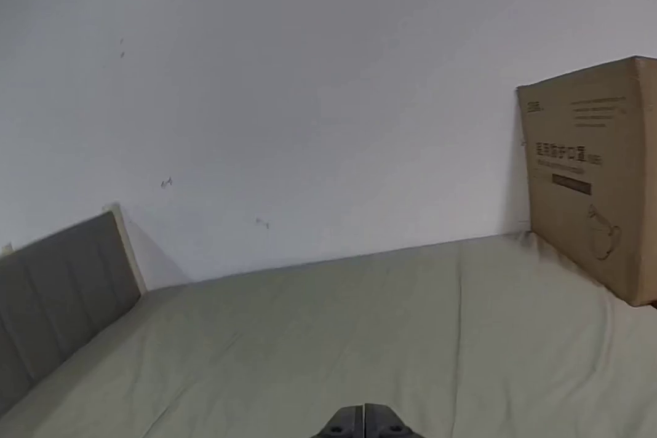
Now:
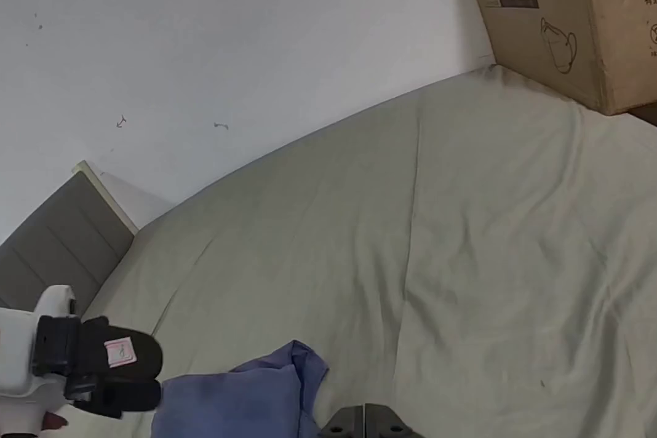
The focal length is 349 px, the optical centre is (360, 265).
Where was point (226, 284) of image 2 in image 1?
[252, 397]
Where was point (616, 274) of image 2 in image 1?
out of view
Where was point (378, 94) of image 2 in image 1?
[418, 236]
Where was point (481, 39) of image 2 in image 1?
[523, 205]
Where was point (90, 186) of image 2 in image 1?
[115, 229]
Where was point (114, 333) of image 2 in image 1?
moved
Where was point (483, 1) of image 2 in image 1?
[534, 171]
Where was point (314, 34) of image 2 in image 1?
[376, 163]
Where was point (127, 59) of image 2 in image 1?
[194, 122]
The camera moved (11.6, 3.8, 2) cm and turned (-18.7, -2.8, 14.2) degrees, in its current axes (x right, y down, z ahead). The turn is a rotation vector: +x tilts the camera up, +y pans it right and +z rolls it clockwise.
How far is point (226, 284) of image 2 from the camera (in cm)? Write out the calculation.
In image 1: (252, 397)
Lens distortion: too large to triangulate
Depth: about 58.3 cm
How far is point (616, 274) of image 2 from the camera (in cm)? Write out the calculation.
In image 1: out of view, so can't triangulate
Depth: about 29.4 cm
